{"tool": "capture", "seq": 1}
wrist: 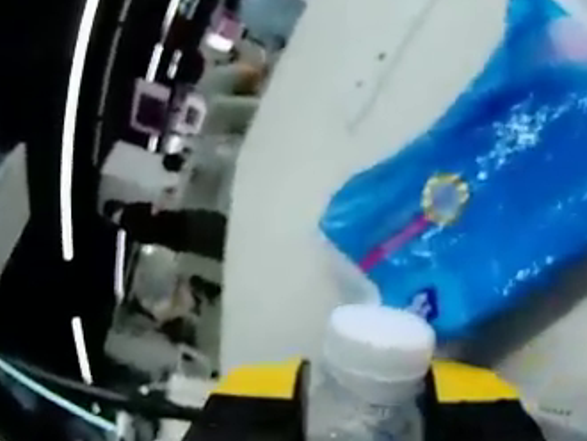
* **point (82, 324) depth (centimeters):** 475
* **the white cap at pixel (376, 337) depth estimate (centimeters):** 10
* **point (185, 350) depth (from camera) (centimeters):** 263
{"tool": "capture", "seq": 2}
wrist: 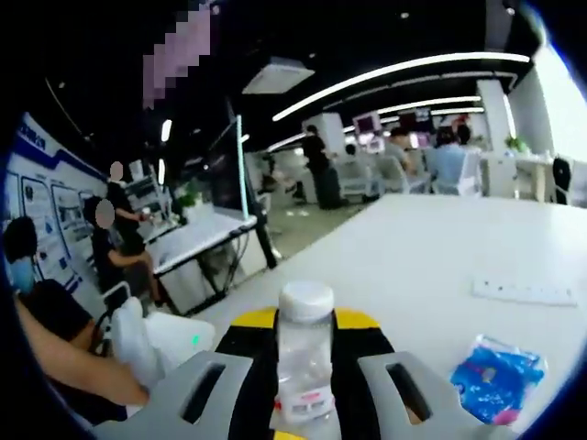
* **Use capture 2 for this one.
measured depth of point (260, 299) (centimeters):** 38
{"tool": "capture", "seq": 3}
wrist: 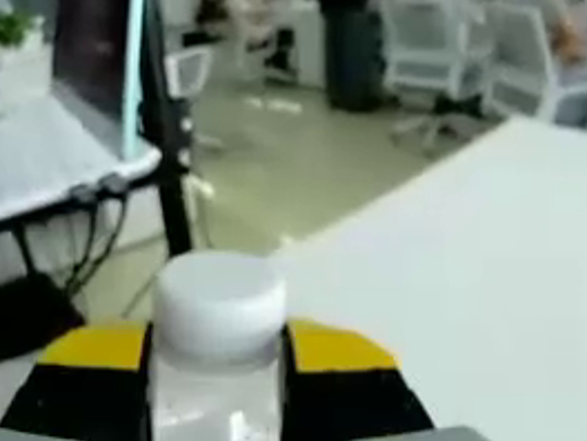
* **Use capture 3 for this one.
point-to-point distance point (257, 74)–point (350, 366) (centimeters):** 443
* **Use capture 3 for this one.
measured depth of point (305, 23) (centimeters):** 371
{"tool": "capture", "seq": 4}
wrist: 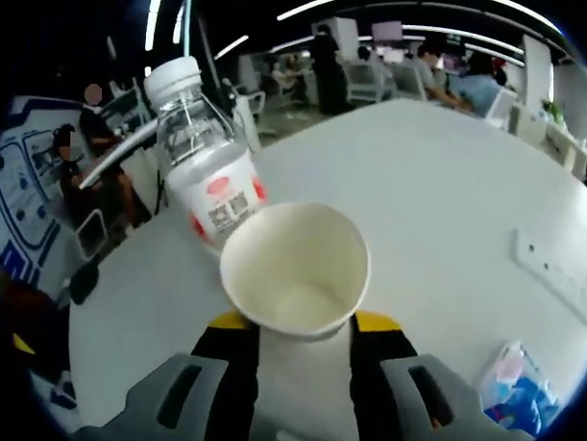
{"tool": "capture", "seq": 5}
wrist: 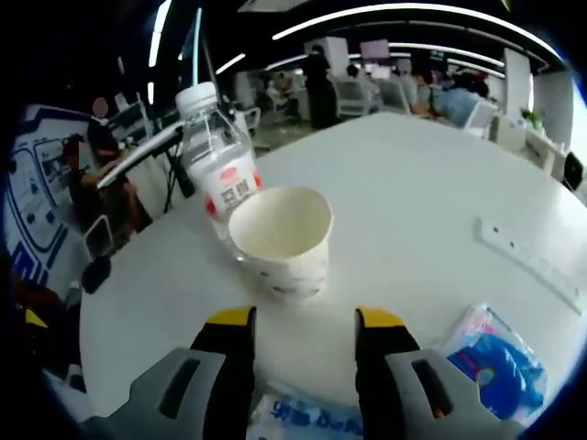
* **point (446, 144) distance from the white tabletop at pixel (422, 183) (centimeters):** 26
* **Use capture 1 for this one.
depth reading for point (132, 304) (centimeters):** 475
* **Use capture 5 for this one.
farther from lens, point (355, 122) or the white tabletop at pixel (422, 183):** point (355, 122)
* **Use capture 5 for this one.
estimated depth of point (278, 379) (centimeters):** 11
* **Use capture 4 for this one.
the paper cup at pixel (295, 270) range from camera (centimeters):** 13
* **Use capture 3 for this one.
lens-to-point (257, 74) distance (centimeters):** 429
